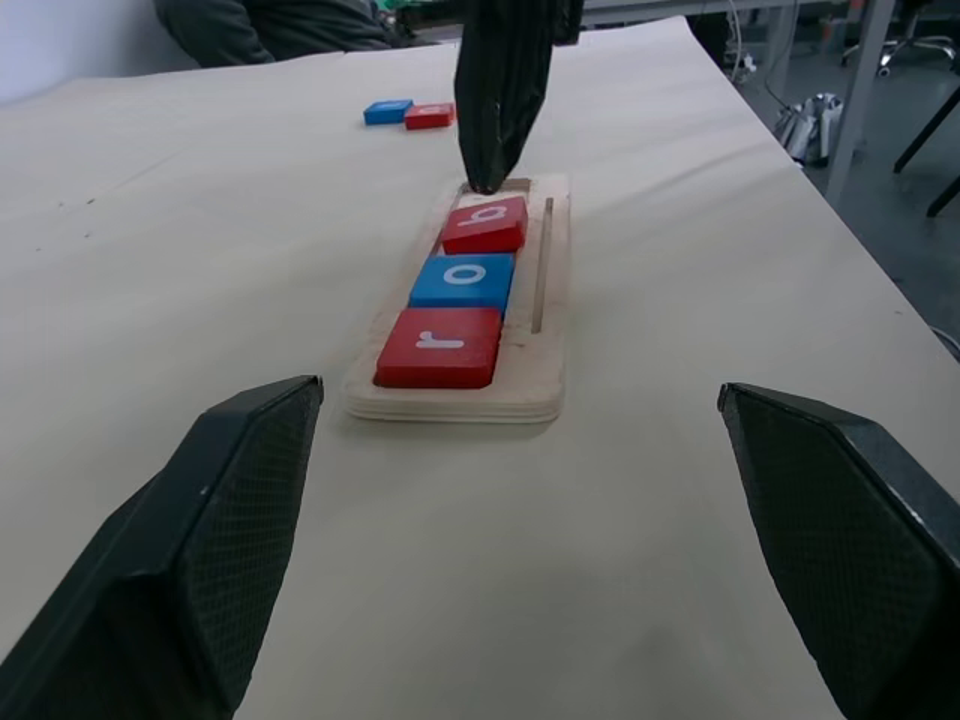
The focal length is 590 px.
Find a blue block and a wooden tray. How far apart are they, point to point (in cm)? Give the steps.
Blue block: pixel (458, 281), depth ≈ 21.6 cm
Wooden tray: pixel (525, 393), depth ≈ 17.2 cm
Offset across the image ≈ 4.4 cm
Depth offset = 21.6 - 17.2 = 4.4 cm
Total distance = sqrt(offset across the image^2 + depth offset^2) = sqrt(4.4^2 + 4.4^2) = 6.2 cm
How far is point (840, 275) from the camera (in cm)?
22.2
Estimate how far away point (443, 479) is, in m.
0.158
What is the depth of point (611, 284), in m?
0.230
